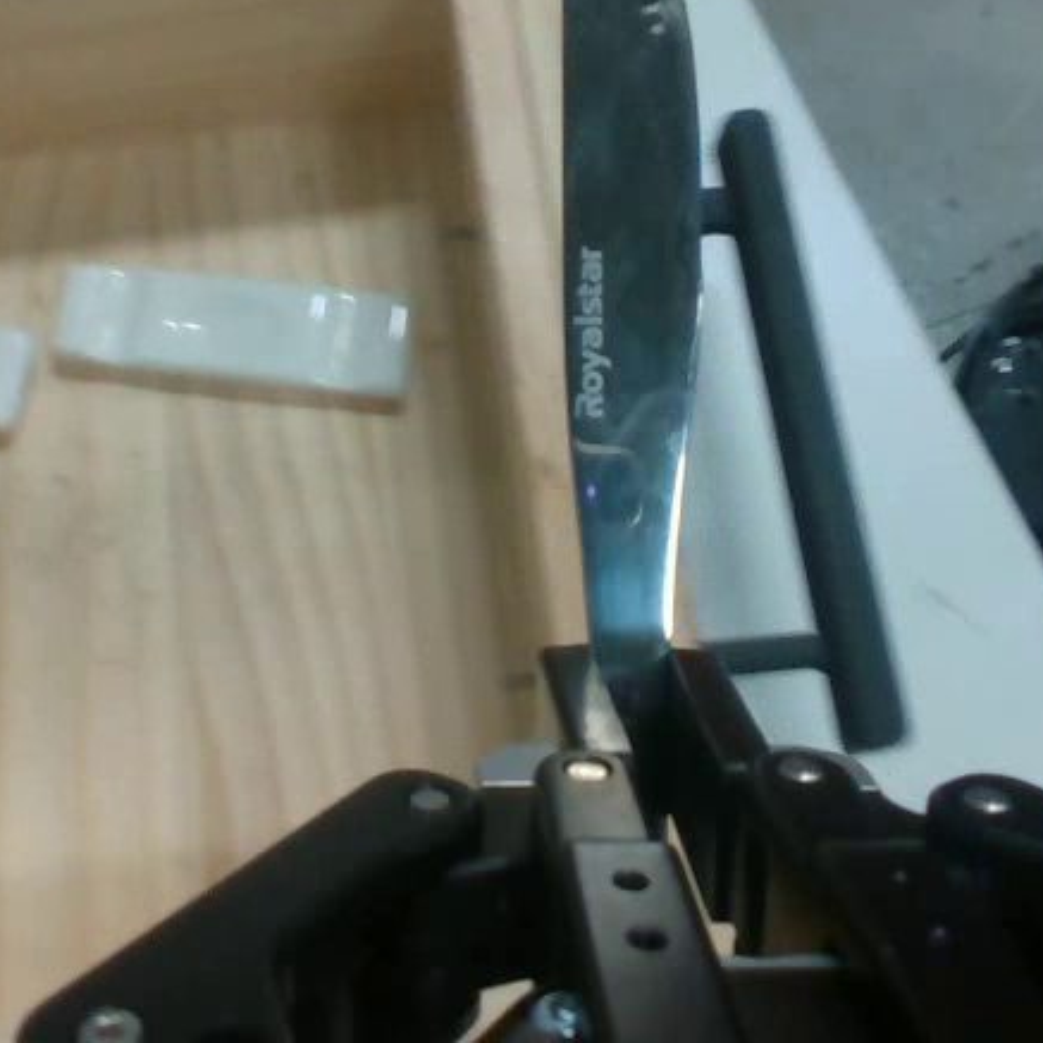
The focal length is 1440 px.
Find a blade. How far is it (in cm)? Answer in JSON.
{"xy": [633, 118], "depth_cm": 16.9}
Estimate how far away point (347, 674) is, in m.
0.411
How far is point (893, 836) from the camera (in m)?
0.124
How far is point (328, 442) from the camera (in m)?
0.432
